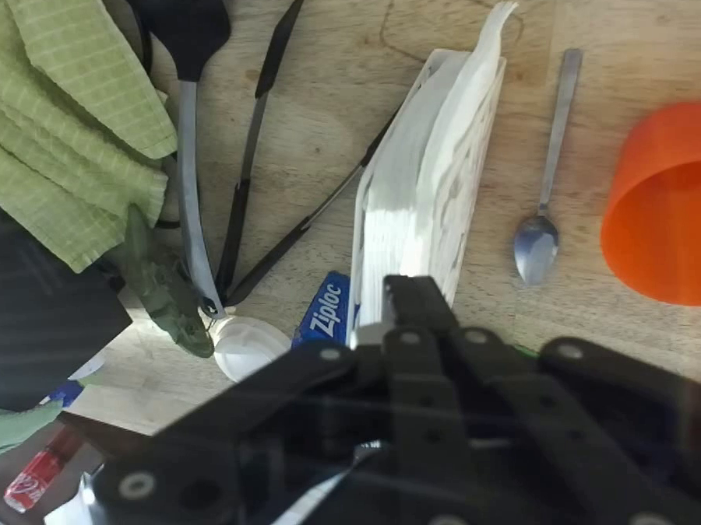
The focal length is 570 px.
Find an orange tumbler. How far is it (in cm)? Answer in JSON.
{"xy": [693, 139], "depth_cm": 24.5}
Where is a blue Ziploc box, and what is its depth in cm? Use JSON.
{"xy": [325, 308], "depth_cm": 42.6}
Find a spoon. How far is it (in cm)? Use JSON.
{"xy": [536, 248], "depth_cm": 36.1}
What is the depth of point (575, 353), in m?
0.118
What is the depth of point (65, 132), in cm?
40.4
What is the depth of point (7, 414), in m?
0.435
